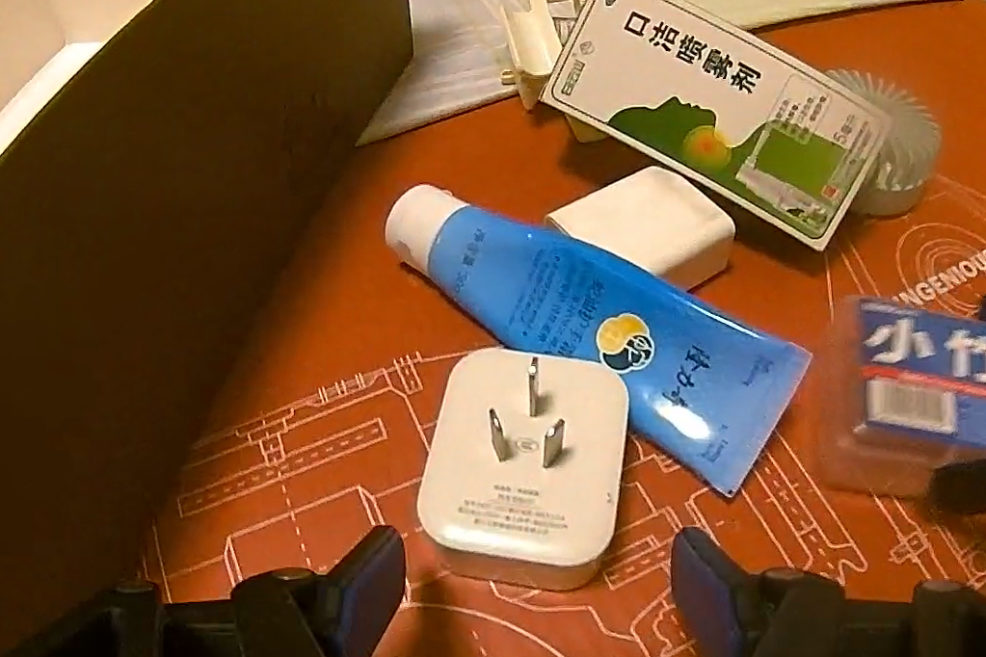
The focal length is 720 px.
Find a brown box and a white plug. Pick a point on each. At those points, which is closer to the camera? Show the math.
Brown box: at (63, 152), depth ≈ 12.4 cm
White plug: at (522, 474), depth ≈ 17.5 cm
Comparison: 12.4 < 17.5
Closer to the camera: brown box
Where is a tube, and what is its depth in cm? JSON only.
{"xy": [710, 386], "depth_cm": 19.8}
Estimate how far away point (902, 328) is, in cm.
19.2
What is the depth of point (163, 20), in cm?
14.4
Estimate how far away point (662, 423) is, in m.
0.203
